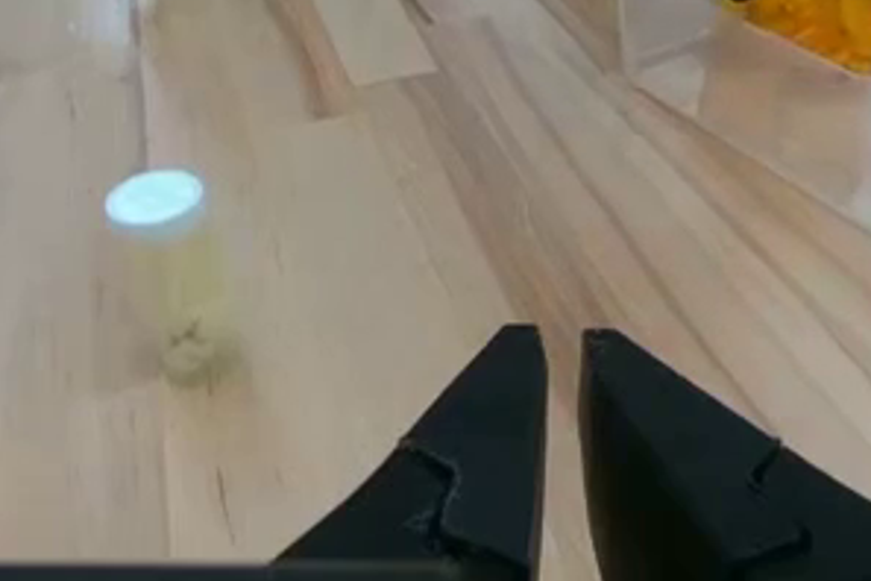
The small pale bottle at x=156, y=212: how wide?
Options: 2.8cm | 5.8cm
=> 2.8cm
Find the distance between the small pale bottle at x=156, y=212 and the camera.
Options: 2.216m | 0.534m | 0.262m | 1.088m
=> 0.262m
